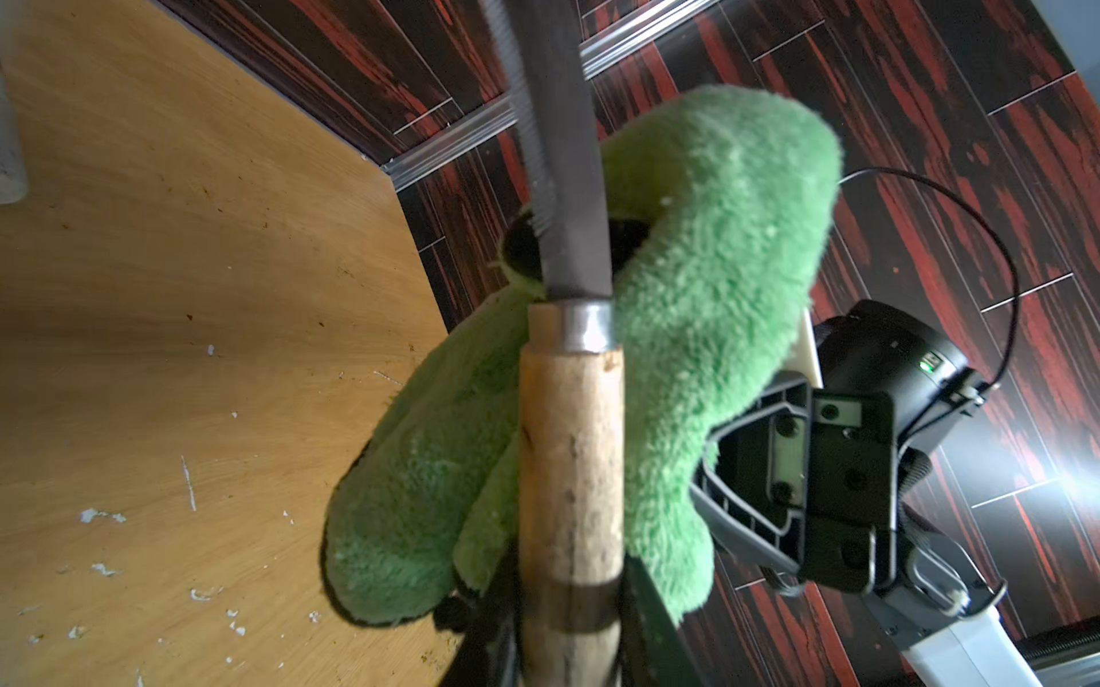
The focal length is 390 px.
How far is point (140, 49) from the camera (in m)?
0.308
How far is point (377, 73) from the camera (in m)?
0.509
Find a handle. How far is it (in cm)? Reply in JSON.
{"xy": [559, 554], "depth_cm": 6.6}
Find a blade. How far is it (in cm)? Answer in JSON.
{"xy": [559, 182], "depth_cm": 6.2}
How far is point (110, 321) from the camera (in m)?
0.221
